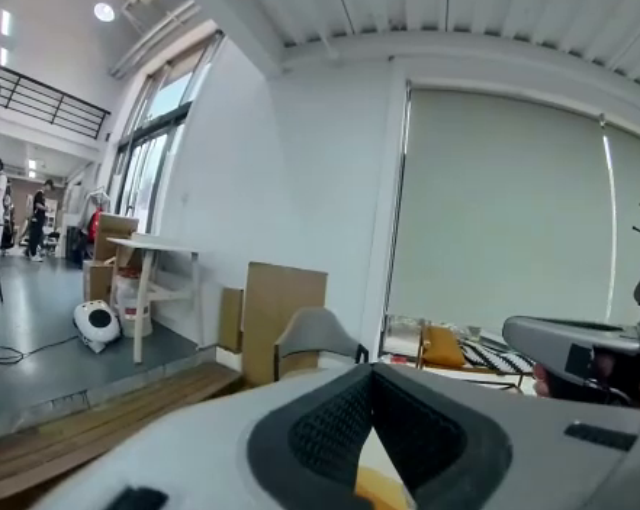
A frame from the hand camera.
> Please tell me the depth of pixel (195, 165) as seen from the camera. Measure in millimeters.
Maybe 2060 millimeters.
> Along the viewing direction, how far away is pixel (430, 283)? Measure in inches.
Looks like 51.6 inches.
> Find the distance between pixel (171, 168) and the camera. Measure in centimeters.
Roughly 224.1 centimeters.
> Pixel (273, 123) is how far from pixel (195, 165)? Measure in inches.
My estimate is 38.1 inches.
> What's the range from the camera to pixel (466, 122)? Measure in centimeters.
I'd say 121.8 centimeters.
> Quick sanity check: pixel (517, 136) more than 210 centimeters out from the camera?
Nope
